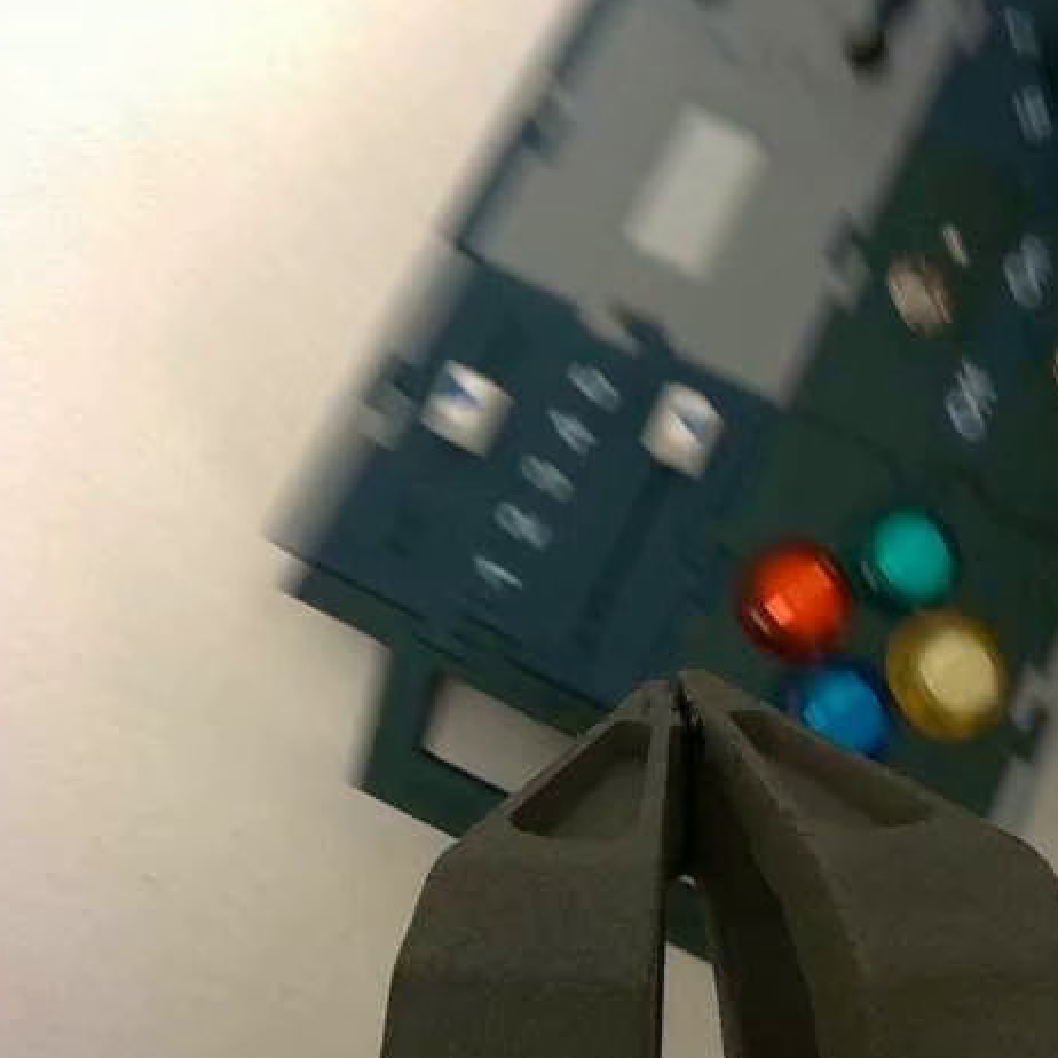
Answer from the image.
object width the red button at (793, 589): 0.03 m
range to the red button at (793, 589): 0.27 m
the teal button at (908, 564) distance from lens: 0.27 m
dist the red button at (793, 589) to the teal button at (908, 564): 0.03 m
